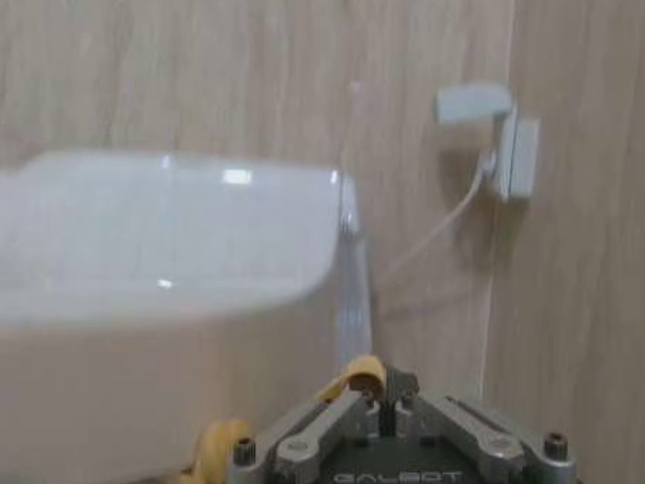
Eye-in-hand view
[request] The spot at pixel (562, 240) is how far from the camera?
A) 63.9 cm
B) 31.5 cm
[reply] A
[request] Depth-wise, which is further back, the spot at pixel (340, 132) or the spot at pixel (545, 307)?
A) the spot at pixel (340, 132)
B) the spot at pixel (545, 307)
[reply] A
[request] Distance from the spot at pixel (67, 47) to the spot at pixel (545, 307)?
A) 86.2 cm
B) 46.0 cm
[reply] A
